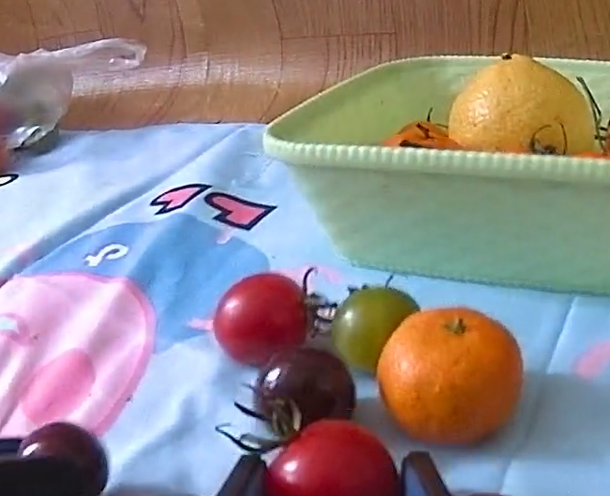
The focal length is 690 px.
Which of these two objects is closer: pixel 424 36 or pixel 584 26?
pixel 584 26

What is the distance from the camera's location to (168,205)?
35.1cm

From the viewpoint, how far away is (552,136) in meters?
0.27

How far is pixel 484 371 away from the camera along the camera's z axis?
0.528 ft

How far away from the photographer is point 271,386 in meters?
0.17

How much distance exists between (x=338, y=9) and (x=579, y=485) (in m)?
0.38

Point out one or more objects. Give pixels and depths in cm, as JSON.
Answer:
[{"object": "red tomato", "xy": [331, 485], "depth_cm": 13.1}]

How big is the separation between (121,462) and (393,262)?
0.404ft

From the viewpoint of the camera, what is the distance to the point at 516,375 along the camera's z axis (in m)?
0.17

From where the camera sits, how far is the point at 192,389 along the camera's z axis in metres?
0.21

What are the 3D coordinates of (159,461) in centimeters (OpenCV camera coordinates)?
(-4.1, 5.9, 18.5)

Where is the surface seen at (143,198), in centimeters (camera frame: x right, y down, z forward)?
(-8.8, -2.8, 37.7)

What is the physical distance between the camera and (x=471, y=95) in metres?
0.29

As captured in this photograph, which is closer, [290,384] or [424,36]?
[290,384]

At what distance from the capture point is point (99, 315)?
260mm

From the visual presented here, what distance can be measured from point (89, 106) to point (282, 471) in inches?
18.24

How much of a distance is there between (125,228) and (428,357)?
0.696 ft

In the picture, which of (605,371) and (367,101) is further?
(367,101)
